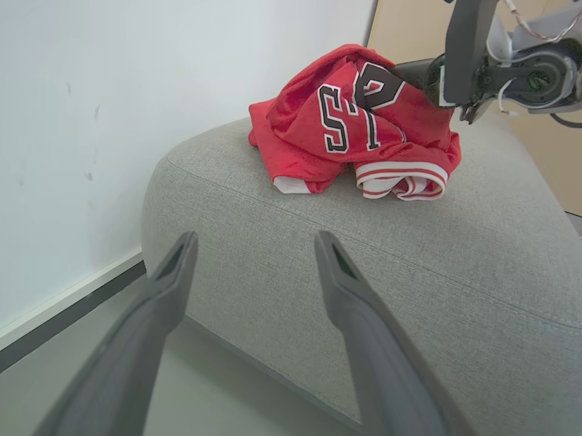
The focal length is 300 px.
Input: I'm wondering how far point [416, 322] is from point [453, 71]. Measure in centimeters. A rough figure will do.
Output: About 21cm apart.
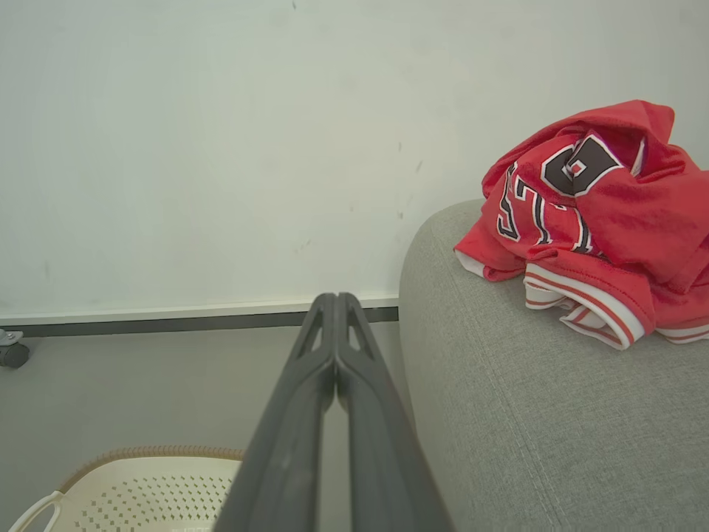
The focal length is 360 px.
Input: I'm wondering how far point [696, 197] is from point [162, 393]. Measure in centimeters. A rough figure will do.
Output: About 81cm apart.
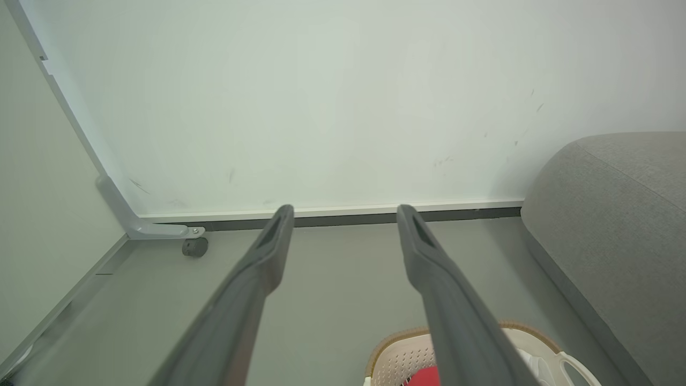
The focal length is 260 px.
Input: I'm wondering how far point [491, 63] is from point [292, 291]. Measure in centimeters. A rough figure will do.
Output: About 69cm apart.
